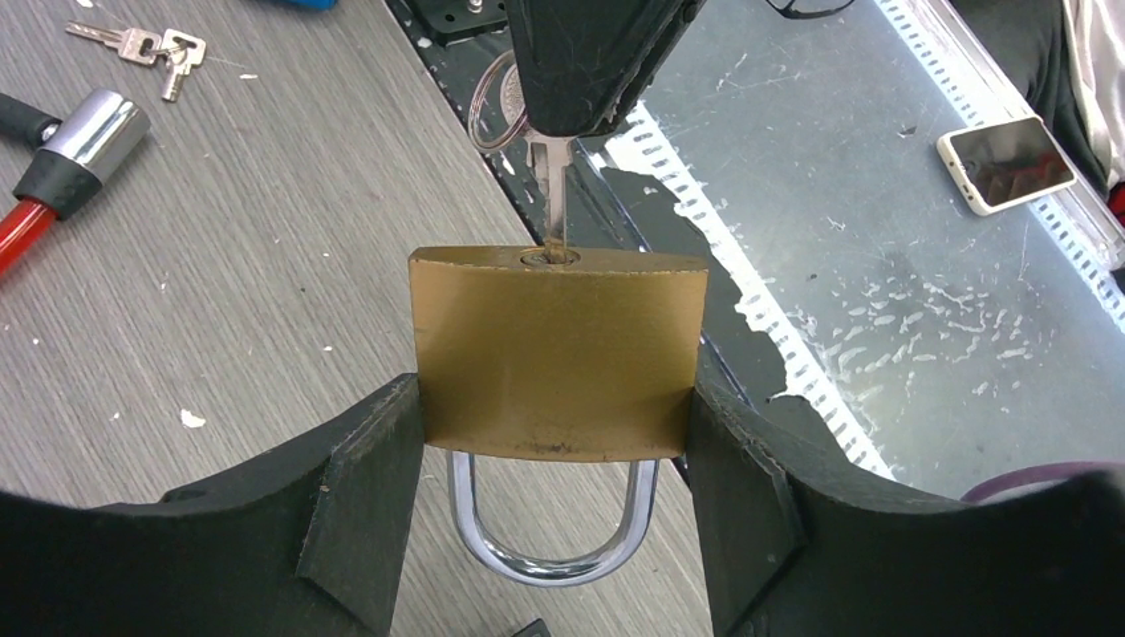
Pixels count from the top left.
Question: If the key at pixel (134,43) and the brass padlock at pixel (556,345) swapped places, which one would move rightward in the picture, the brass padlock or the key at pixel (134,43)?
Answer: The key

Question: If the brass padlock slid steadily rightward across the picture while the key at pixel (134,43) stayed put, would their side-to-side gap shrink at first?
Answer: No

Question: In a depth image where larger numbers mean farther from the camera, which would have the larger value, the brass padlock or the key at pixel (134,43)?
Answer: The key

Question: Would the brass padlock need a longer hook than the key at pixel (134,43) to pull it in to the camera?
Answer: No

